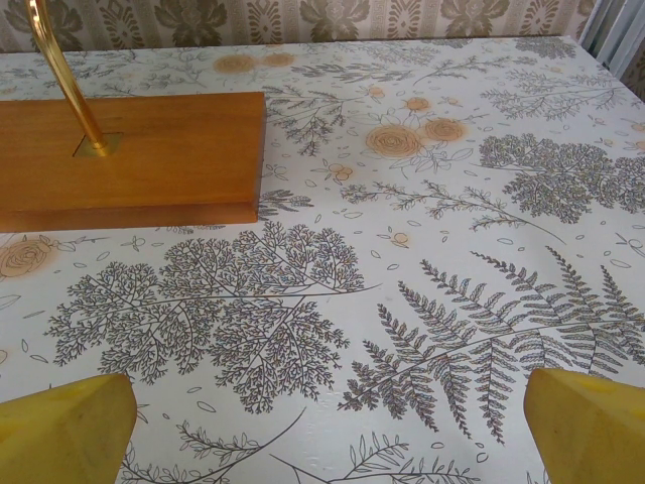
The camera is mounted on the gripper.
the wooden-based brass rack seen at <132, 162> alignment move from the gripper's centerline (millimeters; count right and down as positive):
(-120, -13)
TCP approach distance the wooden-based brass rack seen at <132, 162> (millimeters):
172
